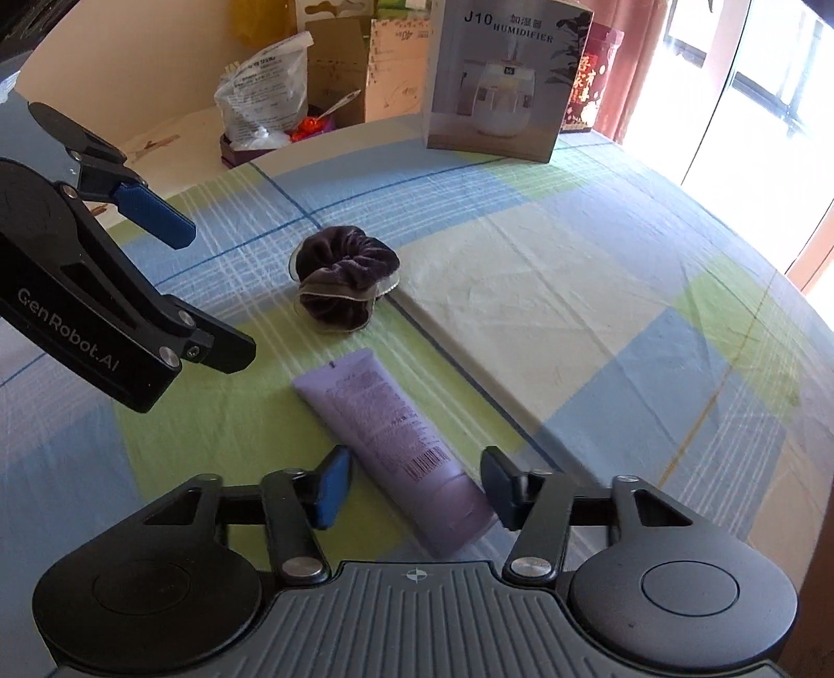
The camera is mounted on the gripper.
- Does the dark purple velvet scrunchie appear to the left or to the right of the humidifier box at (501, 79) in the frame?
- Left.
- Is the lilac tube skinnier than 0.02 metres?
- No.
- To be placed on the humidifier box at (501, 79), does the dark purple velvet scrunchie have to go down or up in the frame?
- Up.
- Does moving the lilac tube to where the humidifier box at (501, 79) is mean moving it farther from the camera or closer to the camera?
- Farther.
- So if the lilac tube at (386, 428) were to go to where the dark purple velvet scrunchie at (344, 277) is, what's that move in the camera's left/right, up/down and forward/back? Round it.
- 0.02 metres left, then 0.07 metres up, then 0.03 metres forward.
